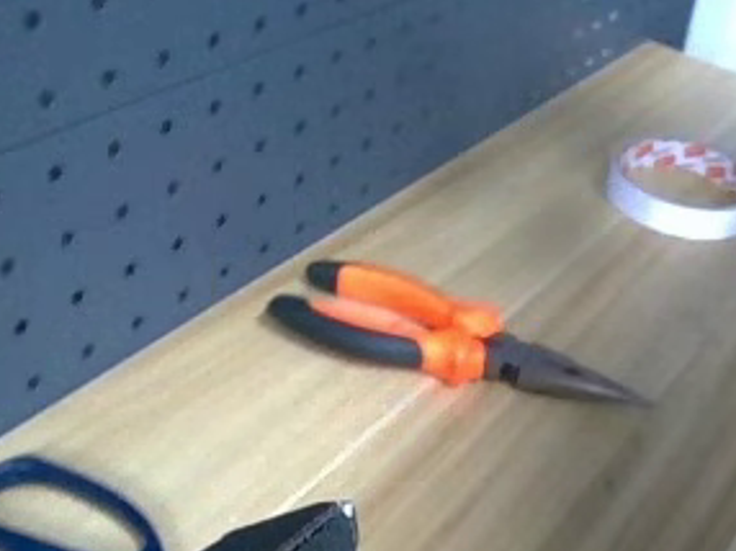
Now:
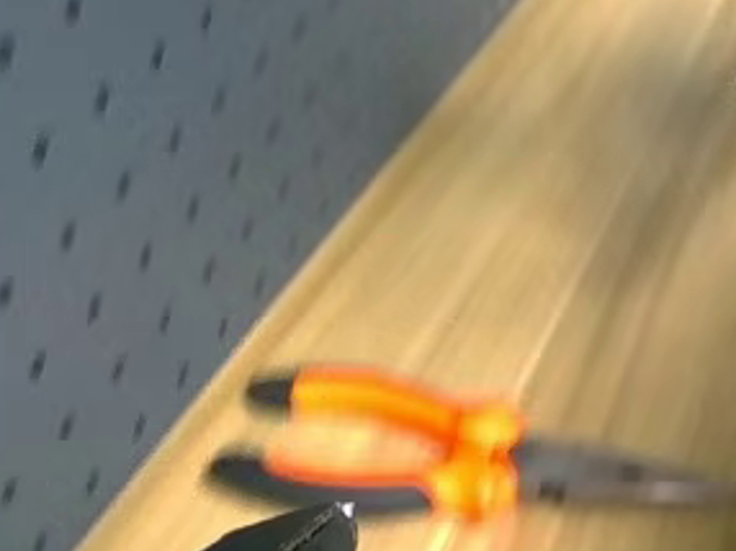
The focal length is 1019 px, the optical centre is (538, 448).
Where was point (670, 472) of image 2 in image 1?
[604, 380]
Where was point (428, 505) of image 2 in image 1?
[420, 360]
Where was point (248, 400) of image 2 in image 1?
[306, 278]
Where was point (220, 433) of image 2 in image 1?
[281, 289]
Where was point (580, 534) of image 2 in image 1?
[525, 406]
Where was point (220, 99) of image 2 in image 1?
[337, 59]
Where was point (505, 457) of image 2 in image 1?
[481, 340]
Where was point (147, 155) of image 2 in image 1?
[277, 78]
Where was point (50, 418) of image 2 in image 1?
[162, 239]
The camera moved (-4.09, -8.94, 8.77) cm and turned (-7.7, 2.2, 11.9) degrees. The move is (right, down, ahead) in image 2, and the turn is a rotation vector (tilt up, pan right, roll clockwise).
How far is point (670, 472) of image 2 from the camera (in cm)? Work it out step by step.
Match in image 1: (604, 380)
Lens distortion: small
Corrected for the turn = (604, 380) rotated by (7.7, -2.2, -11.9) degrees = (536, 233)
Shift in y = 233 − 472 = -239 px
Pixels from centre = 233 − 448 = -215 px
Depth = (focal length × move down − pixels from centre × move ahead) / shift = (1019 × (-8.94) − (-215) × 8.77) / (-239) = (-9109.86 − (-1885.55)) / (-239) = -7224.31 / (-239) = 30.2 cm
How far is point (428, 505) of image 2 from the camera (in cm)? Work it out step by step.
Match in image 1: (420, 360)
Lens distortion: small
Corrected for the turn = (420, 360) rotated by (7.7, -2.2, -11.9) degrees = (347, 251)
Shift in y = 251 − 505 = -254 px
Pixels from centre = 251 − 448 = -197 px
Depth = (focal length × move down − pixels from centre × move ahead) / shift = (1019 × (-8.94) − (-197) × 8.77) / (-254) = (-9109.86 − (-1727.69)) / (-254) = -7382.17 / (-254) = 29.1 cm
